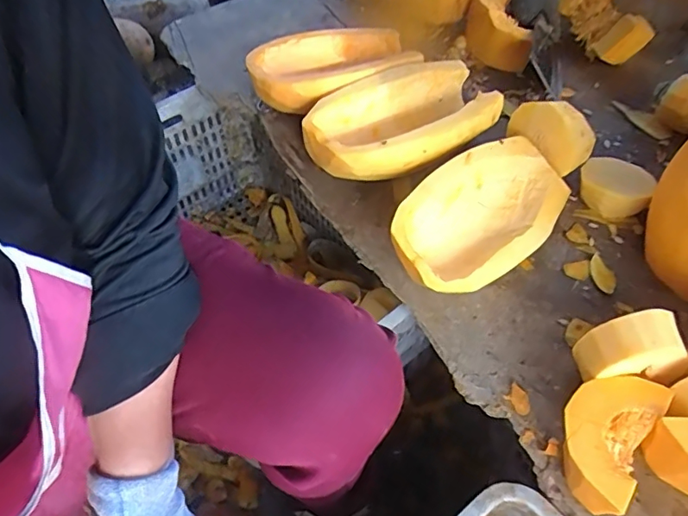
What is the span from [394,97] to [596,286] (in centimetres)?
35.5

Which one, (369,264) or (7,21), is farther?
(369,264)

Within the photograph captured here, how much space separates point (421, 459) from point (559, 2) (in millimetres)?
746

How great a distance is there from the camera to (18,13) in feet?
0.696

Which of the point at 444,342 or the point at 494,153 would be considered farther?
the point at 494,153

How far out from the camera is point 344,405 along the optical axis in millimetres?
379

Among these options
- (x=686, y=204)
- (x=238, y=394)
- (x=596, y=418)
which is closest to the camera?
(x=238, y=394)

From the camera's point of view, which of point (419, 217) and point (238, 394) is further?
point (419, 217)

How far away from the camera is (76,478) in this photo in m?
0.426

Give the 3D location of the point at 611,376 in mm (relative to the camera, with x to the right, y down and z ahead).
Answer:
(249, 110, 495)

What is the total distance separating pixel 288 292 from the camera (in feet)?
1.327

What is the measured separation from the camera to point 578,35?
809 millimetres

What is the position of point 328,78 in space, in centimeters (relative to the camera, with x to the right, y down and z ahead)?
(-2.1, -24.4, 71.7)

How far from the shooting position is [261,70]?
721mm

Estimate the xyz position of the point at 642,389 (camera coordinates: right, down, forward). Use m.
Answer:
(0.273, 0.120, 0.487)

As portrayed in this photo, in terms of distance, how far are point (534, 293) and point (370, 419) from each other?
0.315 meters

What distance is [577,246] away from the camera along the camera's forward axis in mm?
647

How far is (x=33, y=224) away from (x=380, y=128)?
555 millimetres

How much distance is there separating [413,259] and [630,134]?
15.76 inches

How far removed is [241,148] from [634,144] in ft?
2.112

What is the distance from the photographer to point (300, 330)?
0.390m

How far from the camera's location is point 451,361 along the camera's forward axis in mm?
569

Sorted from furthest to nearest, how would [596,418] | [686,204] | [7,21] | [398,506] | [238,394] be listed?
[398,506] → [686,204] → [596,418] → [238,394] → [7,21]
